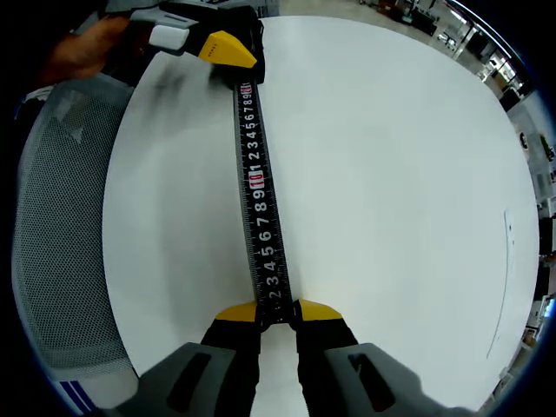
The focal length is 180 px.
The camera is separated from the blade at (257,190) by 4.7in.
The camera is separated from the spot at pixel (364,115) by 5.8in.
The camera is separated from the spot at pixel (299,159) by 5.6in.
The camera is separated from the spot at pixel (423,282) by 4.8in.
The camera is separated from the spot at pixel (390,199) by 5.3in.
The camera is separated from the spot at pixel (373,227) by 5.2in.
